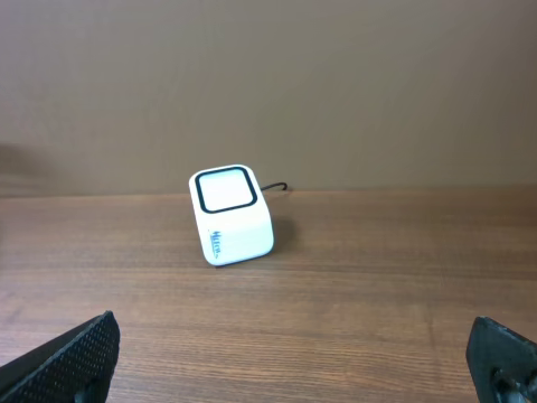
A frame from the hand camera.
[request] How much distance separates the camera from the white cube scanner? Measure in millimetres. Roughly is fine.
[reply] ~439 millimetres.
[request] Set the gripper width for the white cube scanner: how wide is it? Measure in millimetres. Roughly is fine.
[reply] ~86 millimetres.
